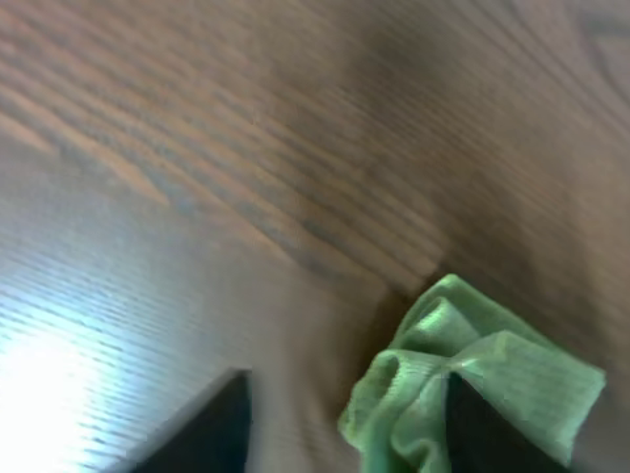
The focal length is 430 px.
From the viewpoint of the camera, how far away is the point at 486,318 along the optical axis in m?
0.277

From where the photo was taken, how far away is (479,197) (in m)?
0.283

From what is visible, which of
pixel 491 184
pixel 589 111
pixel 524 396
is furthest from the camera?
pixel 589 111

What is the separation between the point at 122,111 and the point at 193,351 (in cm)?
13.4

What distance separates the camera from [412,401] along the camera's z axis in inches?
8.65

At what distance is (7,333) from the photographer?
218 mm

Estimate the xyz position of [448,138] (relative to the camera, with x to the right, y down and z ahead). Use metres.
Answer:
(0.088, -0.064, 0.276)

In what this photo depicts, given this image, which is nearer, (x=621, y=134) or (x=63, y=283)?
(x=63, y=283)

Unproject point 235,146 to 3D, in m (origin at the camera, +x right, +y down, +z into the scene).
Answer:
(-0.045, -0.051, 0.243)

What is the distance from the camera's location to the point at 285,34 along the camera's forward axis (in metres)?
0.249

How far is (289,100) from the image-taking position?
0.250 m

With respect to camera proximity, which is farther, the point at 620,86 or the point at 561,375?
the point at 620,86

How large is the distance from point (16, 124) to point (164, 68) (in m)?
0.077

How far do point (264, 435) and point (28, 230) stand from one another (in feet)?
0.549

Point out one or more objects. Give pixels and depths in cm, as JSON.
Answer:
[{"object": "cloth", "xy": [492, 368], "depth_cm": 23.3}]

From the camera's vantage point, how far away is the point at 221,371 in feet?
0.798

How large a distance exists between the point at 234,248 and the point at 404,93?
0.472 feet

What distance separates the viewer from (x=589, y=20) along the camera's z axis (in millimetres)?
305
